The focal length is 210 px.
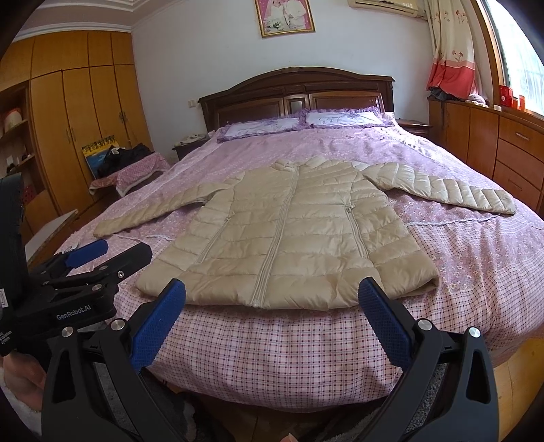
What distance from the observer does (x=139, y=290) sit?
0.916 ft

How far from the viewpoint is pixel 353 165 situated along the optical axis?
22.01 inches

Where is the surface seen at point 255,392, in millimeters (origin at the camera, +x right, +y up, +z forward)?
(-15, -188, 176)

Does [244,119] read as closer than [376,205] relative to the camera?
No

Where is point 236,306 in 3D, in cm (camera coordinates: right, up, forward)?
(-4.3, -11.0, 25.9)

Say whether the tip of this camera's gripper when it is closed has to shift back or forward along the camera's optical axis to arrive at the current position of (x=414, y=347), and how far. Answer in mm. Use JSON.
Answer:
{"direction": "back", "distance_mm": 78}

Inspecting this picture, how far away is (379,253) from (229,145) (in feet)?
4.533

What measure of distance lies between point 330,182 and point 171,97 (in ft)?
8.217

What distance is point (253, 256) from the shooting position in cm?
30.4

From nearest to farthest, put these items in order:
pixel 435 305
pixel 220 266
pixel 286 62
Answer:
pixel 435 305 → pixel 220 266 → pixel 286 62

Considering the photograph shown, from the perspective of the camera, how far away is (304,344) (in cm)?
19.4

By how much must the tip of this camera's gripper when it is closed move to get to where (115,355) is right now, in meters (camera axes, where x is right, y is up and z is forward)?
(-0.052, -0.007, -0.085)

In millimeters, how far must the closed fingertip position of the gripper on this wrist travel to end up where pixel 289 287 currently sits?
116

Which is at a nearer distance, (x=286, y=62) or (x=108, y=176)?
(x=108, y=176)

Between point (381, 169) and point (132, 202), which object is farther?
point (132, 202)

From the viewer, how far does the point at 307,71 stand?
1.692m

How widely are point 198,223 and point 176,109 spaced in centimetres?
238.0

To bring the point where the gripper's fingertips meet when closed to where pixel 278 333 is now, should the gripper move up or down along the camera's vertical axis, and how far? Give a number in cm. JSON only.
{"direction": "down", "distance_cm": 8.9}

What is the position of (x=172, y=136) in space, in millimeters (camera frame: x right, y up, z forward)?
(-1237, 1100, 2318)

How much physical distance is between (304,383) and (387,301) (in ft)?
0.513

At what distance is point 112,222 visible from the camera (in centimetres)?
55.9

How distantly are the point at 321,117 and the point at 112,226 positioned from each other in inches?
67.57

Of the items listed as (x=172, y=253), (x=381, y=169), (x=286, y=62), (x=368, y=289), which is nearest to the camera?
(x=368, y=289)

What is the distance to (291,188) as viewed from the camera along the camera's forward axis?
1.661 feet

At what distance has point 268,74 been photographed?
1761mm

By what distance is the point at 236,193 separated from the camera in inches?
20.92

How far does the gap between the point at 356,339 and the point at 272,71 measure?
7.470 feet
